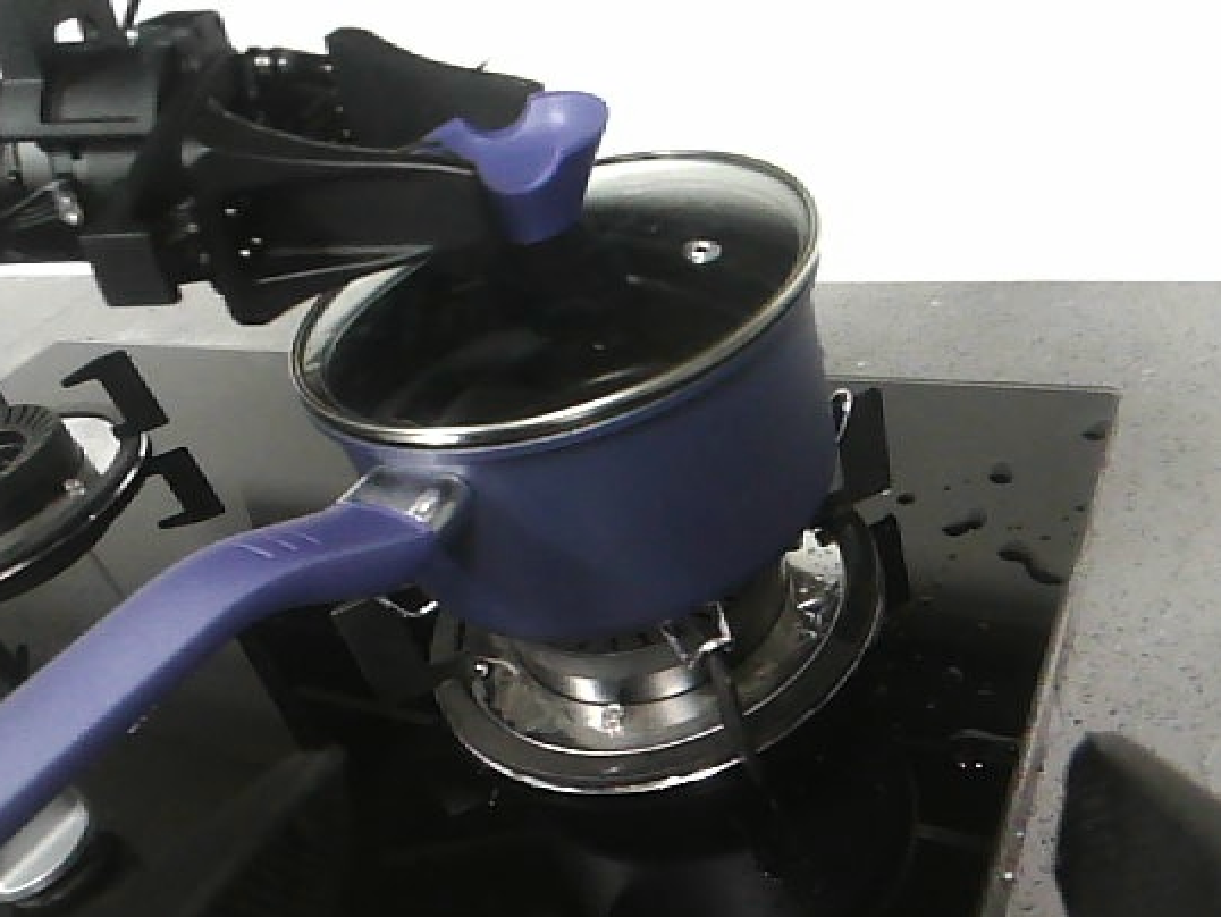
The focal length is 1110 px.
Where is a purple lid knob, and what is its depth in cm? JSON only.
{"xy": [532, 164], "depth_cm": 31.0}
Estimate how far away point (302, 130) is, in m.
0.345
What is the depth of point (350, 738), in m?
0.428
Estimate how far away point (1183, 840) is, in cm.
9.0
